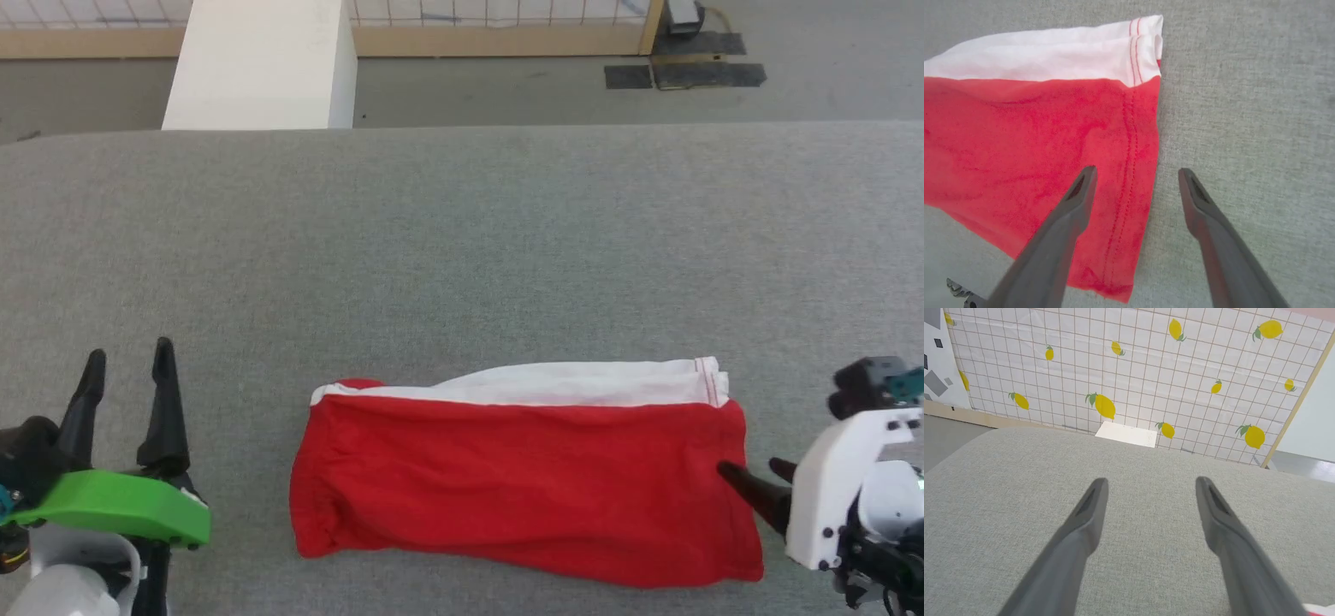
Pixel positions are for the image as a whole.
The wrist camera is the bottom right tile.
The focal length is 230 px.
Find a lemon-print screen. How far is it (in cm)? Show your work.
Location: (1125, 369)
Edge pixels: (970, 387), (1309, 387)
Span in pixels = 1309 - 970 = 339 px
Real span ≈ 123.4 cm
Distance from the camera = focal length · real span / span in pixels = 230 · 123.4 / 339 = 83.7 cm
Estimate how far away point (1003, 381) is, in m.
0.855
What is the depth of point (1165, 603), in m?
0.194
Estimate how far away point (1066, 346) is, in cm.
75.9
